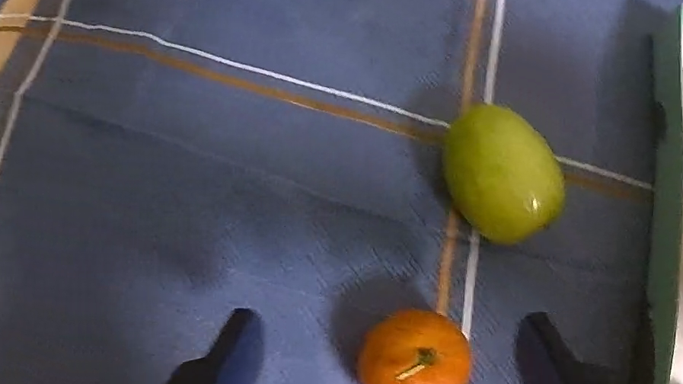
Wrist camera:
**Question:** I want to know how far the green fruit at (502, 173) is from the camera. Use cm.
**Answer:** Maybe 14.7 centimeters.

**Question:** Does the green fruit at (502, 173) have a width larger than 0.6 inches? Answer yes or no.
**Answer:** Yes

